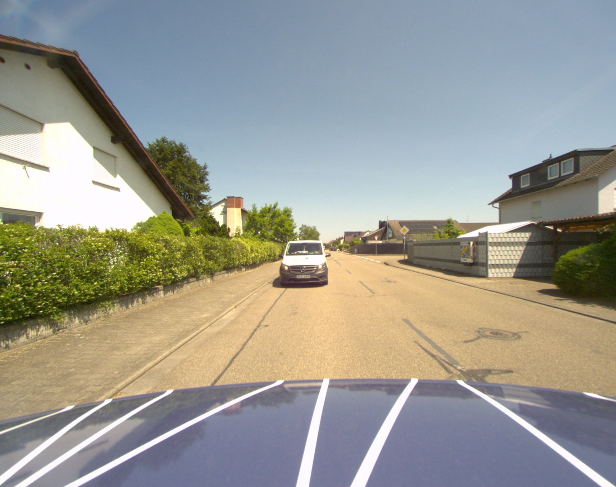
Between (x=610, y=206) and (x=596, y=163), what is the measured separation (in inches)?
148

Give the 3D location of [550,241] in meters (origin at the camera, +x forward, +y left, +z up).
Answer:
(10.94, -10.93, 0.09)

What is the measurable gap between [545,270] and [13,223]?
20719 millimetres

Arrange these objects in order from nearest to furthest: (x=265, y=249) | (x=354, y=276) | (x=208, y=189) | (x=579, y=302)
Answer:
(x=579, y=302) → (x=354, y=276) → (x=265, y=249) → (x=208, y=189)

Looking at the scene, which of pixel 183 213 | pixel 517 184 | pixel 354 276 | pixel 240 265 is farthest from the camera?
pixel 517 184

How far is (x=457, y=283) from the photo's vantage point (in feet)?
35.8

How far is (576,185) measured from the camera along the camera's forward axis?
54.4 feet

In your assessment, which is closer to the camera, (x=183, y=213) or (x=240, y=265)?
(x=240, y=265)

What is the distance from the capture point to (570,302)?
22.7 feet

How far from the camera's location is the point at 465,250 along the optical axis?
1252 cm

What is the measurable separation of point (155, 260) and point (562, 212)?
25.0 m

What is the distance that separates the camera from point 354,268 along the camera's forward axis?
63.2ft

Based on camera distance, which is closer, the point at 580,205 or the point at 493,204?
the point at 580,205

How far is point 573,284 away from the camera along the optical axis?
6.75 meters

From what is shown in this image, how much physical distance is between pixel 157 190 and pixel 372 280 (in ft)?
39.3

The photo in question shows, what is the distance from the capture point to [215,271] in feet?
36.9

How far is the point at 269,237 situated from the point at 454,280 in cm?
2119

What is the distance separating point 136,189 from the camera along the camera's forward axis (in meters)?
12.8

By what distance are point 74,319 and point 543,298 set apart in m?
11.8

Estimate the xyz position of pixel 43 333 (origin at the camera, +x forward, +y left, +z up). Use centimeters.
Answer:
(455, 427, -146)

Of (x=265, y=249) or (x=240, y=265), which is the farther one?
(x=265, y=249)

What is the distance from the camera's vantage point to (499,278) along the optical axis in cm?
1104

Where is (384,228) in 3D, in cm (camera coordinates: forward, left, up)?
(6498, -1956, 375)
